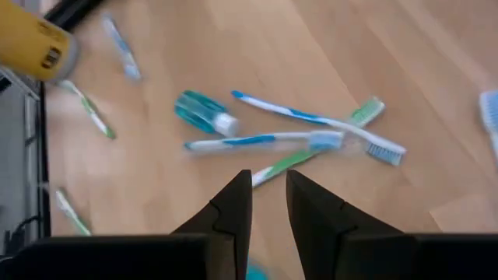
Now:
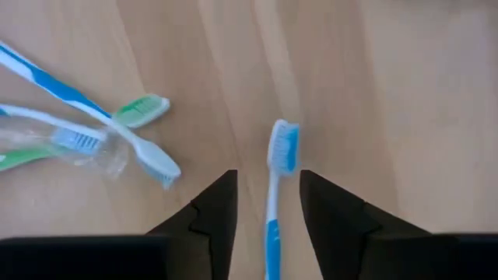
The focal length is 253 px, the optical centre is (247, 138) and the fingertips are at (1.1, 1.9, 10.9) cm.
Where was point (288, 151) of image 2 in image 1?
out of view
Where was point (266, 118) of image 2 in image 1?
[466, 98]
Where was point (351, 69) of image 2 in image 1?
out of view
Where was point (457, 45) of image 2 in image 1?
out of view
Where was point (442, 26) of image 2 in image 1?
out of view
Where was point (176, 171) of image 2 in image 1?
[402, 149]
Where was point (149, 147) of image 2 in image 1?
[376, 136]
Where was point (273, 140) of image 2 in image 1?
[485, 106]
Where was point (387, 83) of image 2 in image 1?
out of view
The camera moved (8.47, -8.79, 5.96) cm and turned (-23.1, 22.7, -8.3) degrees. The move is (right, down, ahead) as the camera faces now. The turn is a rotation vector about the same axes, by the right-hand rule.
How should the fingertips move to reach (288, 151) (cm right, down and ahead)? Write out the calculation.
In image 1: out of view, so can't triangulate
Depth ≈ 14.5 cm
Right of the camera = (x - centre x) · depth / focal length = (288 - 247) · 14.5 / 253 = 2.3 cm
Down from the camera = (y - centre y) · depth / focal length = (151 - 138) · 14.5 / 253 = 0.7 cm
Offset = (right, down, depth) - fingertips = (2.3, 0.7, 14.5) - (1.1, 1.9, 10.9) = (1.2, -1.2, 3.6) cm
Between the fingers? no
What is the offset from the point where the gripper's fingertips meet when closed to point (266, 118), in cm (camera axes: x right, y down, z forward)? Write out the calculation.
In image 1: (466, 98)
Lens distortion: small
With the camera's turn undone = (466, 98) rotated by (23.1, -22.7, 8.3) degrees = (354, 26)
Parallax in y = 26 - 118 = -92 px
Pixels from centre = 26 - 138 = -112 px
Depth = (focal length · move down - pixels from centre · move ahead) / parallax = (253 · (-8.79) - (-112) · 5.96) / (-92) = (-2223.87 - (-667.52)) / (-92) = -1556.35 / (-92) = 16.9 cm
Right of the camera = (x - centre x) · depth / focal length = (266 - 247) · 16.9 / 253 = 1.3 cm
Down from the camera = (y - centre y) · depth / focal length = (118 - 138) · 16.9 / 253 = -1.3 cm
Offset = (right, down, depth) - fingertips = (1.3, -1.3, 16.9) - (1.1, 1.9, 10.9) = (0.2, -3.2, 6.0) cm
Between the fingers? no
